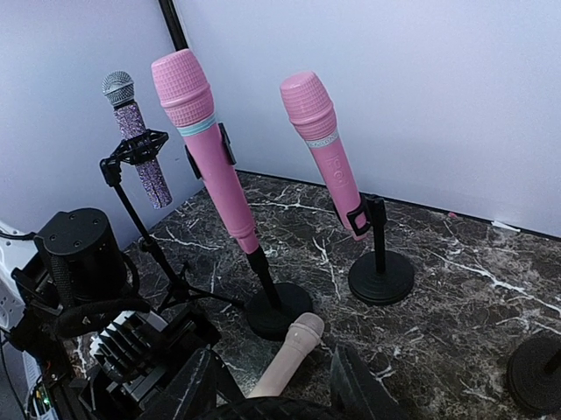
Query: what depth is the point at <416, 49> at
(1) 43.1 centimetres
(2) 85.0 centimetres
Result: 1
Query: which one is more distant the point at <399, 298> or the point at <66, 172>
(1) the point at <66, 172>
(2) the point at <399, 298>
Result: 1
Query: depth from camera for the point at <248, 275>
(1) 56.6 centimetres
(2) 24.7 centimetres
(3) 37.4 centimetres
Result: 1
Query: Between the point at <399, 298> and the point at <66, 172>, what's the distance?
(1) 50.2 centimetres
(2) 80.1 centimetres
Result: 2
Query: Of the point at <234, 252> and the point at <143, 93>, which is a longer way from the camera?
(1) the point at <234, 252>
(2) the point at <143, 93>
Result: 2
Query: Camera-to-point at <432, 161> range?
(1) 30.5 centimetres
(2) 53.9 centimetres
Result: 2
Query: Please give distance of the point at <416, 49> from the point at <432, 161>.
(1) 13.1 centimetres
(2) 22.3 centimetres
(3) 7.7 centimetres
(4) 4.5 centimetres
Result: 2
